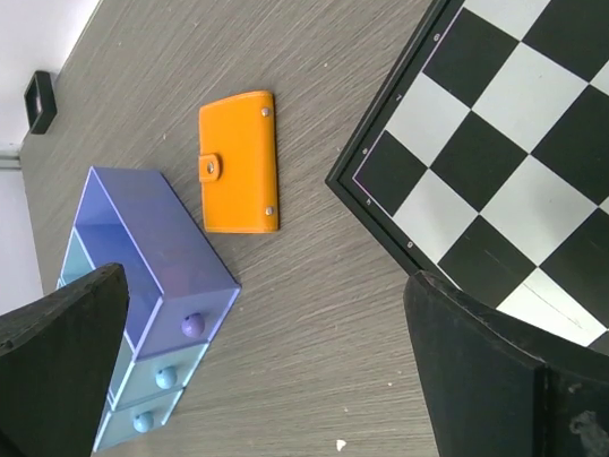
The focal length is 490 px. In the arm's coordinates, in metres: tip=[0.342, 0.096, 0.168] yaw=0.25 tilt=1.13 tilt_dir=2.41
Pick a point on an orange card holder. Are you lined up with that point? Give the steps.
Orange card holder: pixel (238, 119)
Going straight down, the gripper lands at: (478, 251)
Gap right in the picture ≈ -0.189 m
Gap up in the picture ≈ 0.087 m
Picture right, in the arm's axes = (cos(yaw), sin(yaw)) = (cos(0.25), sin(0.25)) = (0.969, 0.247)
Picture up, in the arm's axes = (-sin(yaw), cos(yaw)) = (-0.247, 0.969)
Move = gap right * picture right + gap up * picture up = -0.189 * (0.969, 0.247) + 0.087 * (-0.247, 0.969) = (-0.205, 0.038) m
New position = tip + move = (0.342, 0.096) + (-0.205, 0.038) = (0.137, 0.134) m
Length of the move = sqrt((-0.205)^2 + 0.038^2) = 0.208 m
Lined up (within 0.02 m)? 0.208 >= 0.02, so no
